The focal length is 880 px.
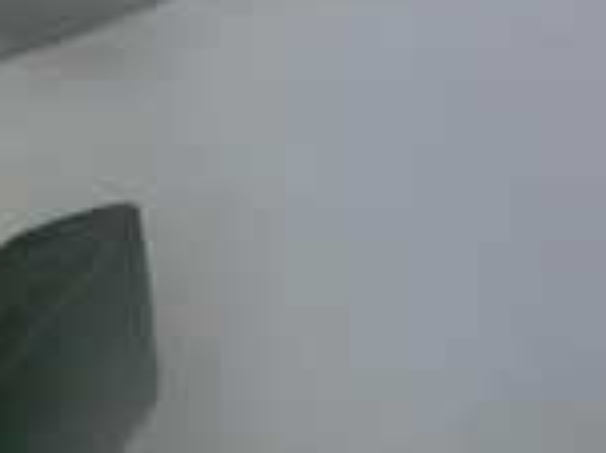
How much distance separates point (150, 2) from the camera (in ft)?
1.375

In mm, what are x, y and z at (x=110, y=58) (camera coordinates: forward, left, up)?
(380, 76, 70)

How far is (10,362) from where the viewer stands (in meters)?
0.072

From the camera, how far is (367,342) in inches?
8.72

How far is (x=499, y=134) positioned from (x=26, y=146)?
0.164 meters

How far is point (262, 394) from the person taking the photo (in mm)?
213

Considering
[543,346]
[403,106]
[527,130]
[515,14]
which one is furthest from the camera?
[515,14]

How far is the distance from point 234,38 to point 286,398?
209mm

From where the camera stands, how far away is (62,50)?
0.393 metres

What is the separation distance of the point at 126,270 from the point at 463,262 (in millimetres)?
162

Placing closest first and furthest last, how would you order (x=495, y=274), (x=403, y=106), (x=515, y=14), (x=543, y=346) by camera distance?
(x=543, y=346), (x=495, y=274), (x=403, y=106), (x=515, y=14)

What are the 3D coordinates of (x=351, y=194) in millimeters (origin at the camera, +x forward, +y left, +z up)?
(274, -16, 10)

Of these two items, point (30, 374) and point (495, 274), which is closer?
point (30, 374)

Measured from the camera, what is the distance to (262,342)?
227 millimetres

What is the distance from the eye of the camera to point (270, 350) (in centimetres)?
22.5

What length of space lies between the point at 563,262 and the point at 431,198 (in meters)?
0.050

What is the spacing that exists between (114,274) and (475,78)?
259 mm

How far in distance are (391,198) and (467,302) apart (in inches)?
2.12

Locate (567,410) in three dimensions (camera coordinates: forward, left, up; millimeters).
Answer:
(192, -60, -42)

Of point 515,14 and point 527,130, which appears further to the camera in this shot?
point 515,14

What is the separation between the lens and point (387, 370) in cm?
21.2

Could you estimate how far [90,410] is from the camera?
84 mm

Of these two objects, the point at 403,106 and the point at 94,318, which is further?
the point at 403,106
